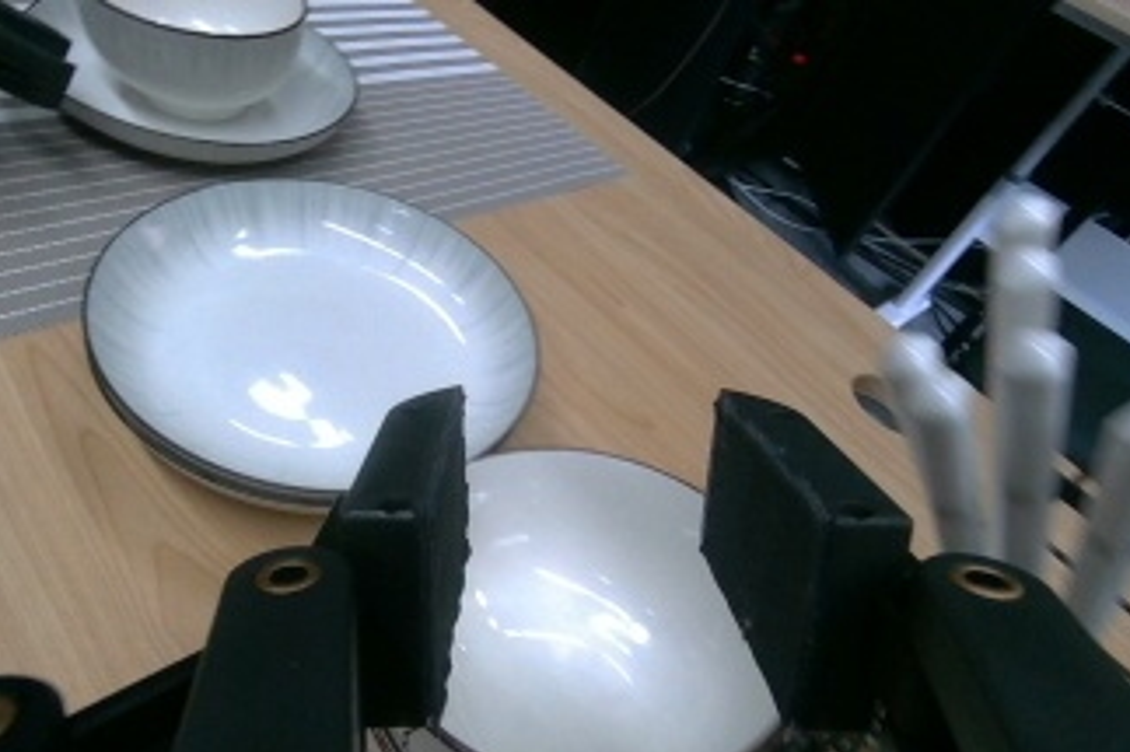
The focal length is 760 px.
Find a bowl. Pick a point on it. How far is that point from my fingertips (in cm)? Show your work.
Where the fingertips would meet: at (573, 476), depth ≈ 11.2 cm
Bowl: at (201, 54), depth ≈ 37.0 cm
Ahead = object depth − fingertip depth = 37.0 − 11.2 = 25.8 cm
Right of the fingertips ≈ -16.1 cm
Down from the fingertips ≈ -18.8 cm
Distance = √(ahead² + right² + down²) = √(25.8² + (-16.1)² + (-18.8)²) = 35.8 cm
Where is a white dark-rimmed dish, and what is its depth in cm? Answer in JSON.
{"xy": [599, 673], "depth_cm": 23.2}
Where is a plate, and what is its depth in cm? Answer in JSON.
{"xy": [295, 306], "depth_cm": 34.9}
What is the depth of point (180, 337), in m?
0.31
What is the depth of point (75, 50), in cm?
43.0
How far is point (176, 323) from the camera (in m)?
0.32
